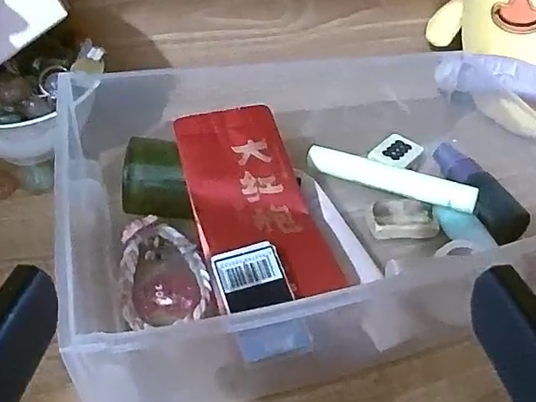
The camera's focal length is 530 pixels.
For my lab report, what is the width of the dark green bottle at [150, 175]? Use millimeters. No need to be exact.
That'd be about 33 millimetres.
What's the range from the camera to the dark green bottle at [150, 175]? Use millimeters. No need to be exact.
Maybe 263 millimetres.
Of the white marker at [395, 179] and the red packet at [258, 205], which sits deeper in the scene?
The more distant is the white marker.
